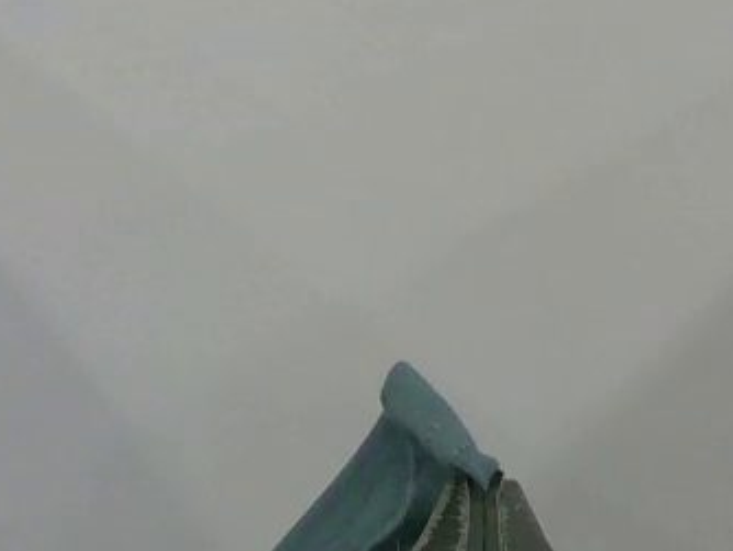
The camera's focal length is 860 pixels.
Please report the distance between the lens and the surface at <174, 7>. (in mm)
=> The camera is 751 mm from the surface at <174, 7>.
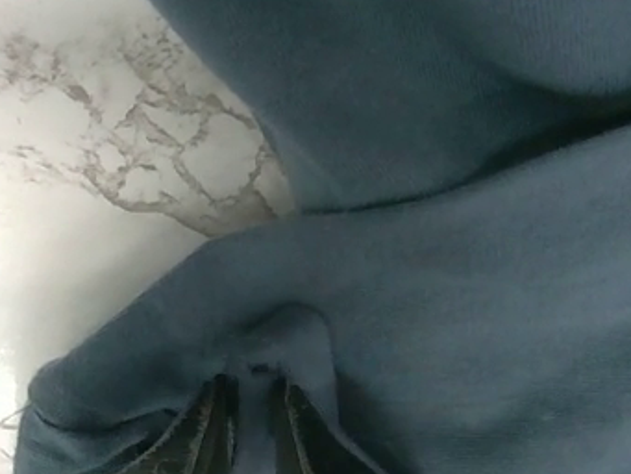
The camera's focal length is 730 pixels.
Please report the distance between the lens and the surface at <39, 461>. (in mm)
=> The camera is 137 mm from the surface at <39, 461>.
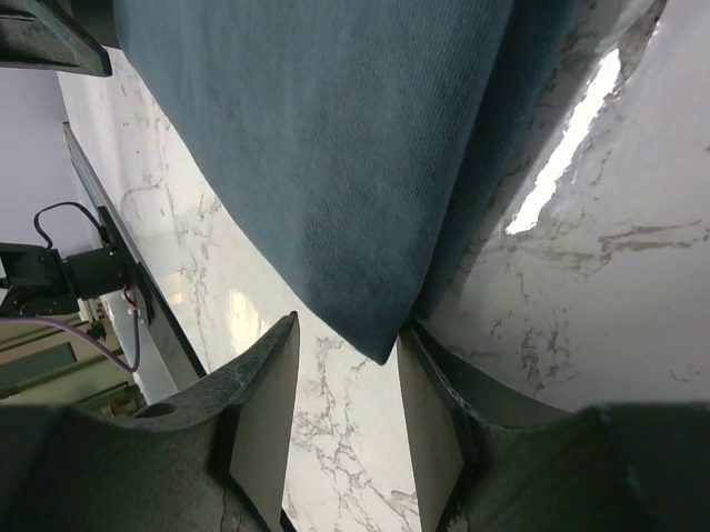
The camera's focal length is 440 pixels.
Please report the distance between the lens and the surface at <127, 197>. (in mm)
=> The camera is 478 mm from the surface at <127, 197>.
